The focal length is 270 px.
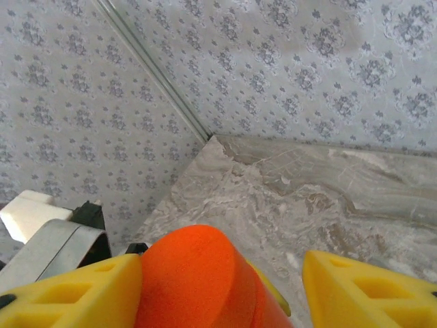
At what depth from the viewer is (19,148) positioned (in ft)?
1.931

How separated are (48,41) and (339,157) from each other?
2.247 feet

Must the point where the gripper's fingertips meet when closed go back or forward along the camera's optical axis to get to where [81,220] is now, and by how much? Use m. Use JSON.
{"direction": "forward", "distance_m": 0.020}

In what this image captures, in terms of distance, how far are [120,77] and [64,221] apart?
0.689 meters

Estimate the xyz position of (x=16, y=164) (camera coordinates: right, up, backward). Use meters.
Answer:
(-0.453, -0.002, -0.590)

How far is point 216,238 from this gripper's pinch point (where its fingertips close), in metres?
0.009

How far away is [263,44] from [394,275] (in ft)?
1.613

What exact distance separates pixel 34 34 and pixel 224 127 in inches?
20.36

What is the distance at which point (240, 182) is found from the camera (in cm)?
64.9

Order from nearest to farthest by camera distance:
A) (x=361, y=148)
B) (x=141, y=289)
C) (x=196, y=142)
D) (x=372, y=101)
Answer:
(x=141, y=289), (x=372, y=101), (x=361, y=148), (x=196, y=142)

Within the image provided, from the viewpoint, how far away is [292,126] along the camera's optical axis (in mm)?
623

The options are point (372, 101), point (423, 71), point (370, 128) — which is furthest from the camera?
point (370, 128)

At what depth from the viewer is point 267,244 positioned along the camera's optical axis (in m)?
0.498

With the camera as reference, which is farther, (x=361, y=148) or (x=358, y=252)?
(x=361, y=148)

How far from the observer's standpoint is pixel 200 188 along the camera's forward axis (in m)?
0.714

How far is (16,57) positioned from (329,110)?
0.663 m

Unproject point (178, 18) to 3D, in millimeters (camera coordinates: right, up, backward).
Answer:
(-88, 314, -568)

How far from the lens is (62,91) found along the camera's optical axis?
627mm

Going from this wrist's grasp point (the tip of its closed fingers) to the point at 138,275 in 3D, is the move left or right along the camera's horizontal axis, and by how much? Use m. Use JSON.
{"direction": "left", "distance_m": 0.029}

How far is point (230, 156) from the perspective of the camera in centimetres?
74.2

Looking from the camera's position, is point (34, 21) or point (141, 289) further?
point (34, 21)

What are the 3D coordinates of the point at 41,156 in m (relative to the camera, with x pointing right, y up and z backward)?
(-0.417, 0.019, -0.618)

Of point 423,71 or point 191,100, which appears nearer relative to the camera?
point 423,71

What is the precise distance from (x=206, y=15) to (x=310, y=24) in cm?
21.3

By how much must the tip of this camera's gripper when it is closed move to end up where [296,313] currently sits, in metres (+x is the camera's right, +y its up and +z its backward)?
(0.114, -0.188, -0.302)

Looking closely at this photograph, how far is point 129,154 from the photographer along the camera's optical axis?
0.760m

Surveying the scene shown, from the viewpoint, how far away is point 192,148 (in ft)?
2.952
